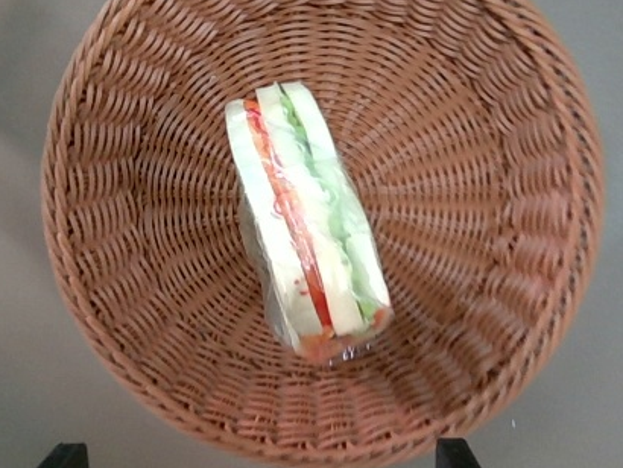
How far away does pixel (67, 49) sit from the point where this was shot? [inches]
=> 14.0 inches
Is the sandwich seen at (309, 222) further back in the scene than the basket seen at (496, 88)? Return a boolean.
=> False
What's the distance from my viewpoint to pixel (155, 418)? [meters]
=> 0.390 meters
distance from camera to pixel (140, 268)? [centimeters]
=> 35.9 centimeters
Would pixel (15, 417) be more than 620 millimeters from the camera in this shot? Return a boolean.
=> False
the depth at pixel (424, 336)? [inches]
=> 14.2 inches
